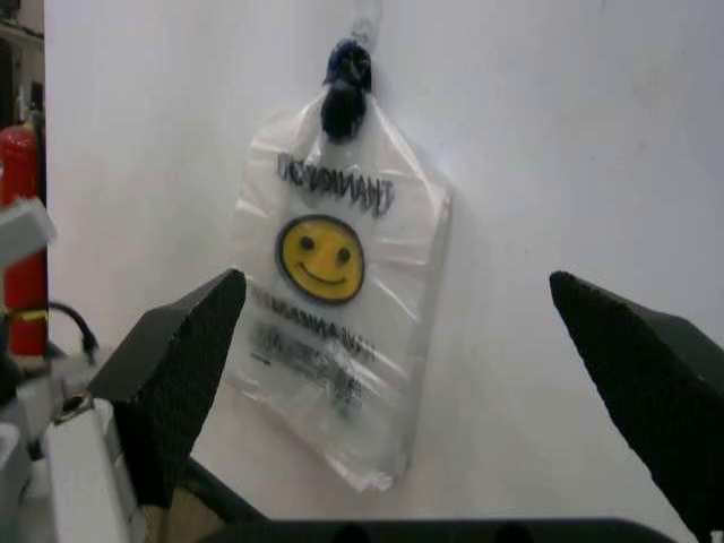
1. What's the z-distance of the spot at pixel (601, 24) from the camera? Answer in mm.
361
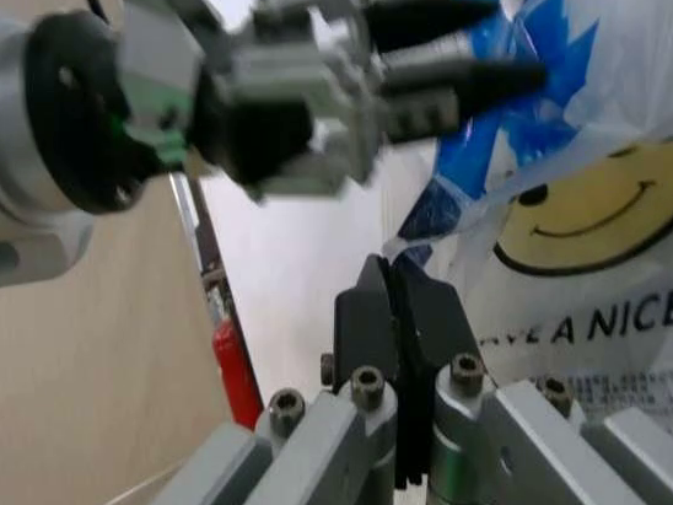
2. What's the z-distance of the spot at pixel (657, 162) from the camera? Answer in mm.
249
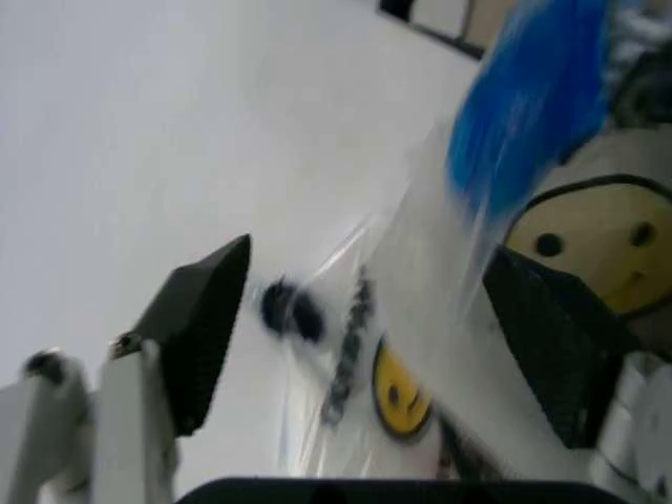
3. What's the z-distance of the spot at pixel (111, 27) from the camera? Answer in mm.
605
